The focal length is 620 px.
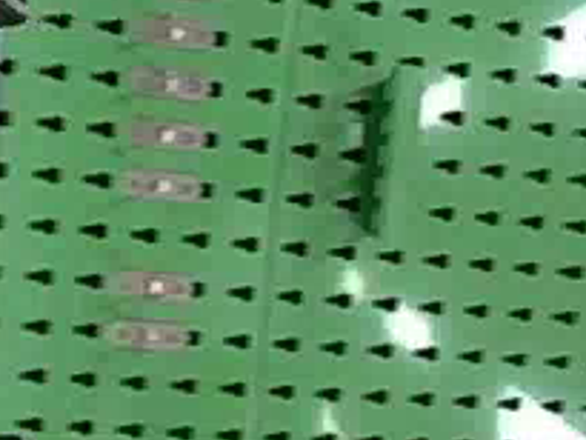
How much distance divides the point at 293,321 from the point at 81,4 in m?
0.373

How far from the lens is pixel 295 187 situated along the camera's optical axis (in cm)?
62.5

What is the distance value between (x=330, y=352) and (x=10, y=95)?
1.322 ft

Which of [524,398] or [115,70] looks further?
[524,398]

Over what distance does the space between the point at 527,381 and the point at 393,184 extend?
27.8 cm

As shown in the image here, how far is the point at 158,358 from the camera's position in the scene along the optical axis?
0.623 m

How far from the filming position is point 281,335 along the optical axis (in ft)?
2.069

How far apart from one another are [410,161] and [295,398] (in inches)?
10.59

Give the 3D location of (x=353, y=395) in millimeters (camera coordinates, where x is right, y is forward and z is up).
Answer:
(63, 639, -184)

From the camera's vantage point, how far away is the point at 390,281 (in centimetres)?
63.6

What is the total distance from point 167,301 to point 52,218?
0.137 m

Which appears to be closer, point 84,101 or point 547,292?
point 84,101

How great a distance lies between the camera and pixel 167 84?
0.609m

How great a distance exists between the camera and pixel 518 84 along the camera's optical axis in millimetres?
635

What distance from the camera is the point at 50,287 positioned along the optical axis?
613 mm

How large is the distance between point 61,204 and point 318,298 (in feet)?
0.887

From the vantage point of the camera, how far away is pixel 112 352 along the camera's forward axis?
2.035 ft

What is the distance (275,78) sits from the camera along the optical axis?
618 mm

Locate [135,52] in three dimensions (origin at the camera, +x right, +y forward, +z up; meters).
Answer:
(-0.152, 0.607, 0.162)

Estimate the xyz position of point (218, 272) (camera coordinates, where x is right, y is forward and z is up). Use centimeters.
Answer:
(-7.4, 62.3, -5.3)
